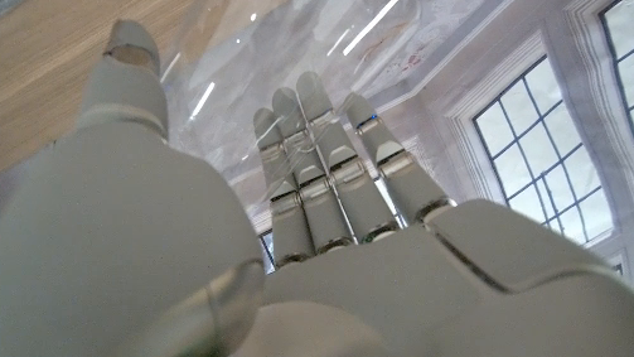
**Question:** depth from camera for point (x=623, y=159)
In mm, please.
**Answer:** 503 mm

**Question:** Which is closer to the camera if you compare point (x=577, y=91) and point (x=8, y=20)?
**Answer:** point (x=8, y=20)

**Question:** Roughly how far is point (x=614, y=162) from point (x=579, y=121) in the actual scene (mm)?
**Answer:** 87 mm

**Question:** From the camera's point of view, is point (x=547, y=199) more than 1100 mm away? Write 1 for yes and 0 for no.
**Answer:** 0

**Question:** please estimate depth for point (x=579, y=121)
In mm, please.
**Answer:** 494 mm

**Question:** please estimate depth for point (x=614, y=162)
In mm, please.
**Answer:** 503 mm

